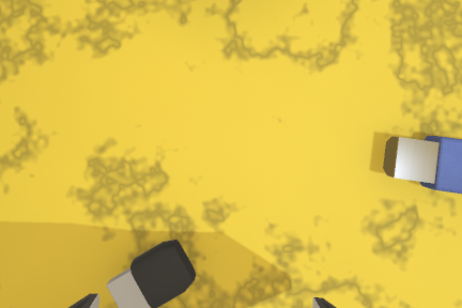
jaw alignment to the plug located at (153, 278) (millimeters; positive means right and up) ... (-22, 7)
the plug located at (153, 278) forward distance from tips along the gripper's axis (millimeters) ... 5
